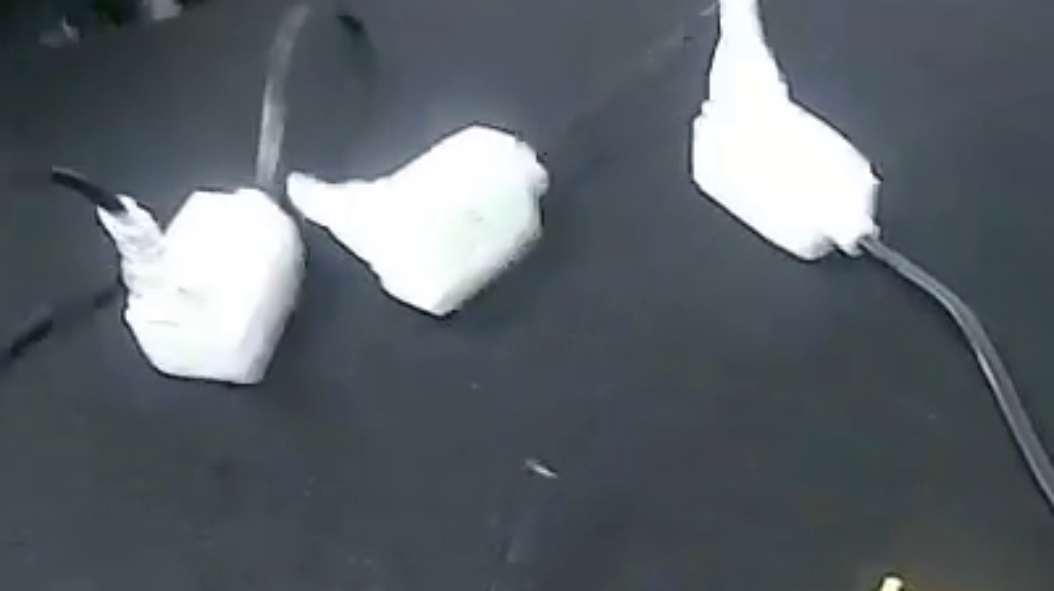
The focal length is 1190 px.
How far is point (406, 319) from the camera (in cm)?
33.4
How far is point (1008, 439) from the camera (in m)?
0.299
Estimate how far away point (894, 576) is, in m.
0.275
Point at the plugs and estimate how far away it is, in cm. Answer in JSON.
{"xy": [211, 284], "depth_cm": 31.4}
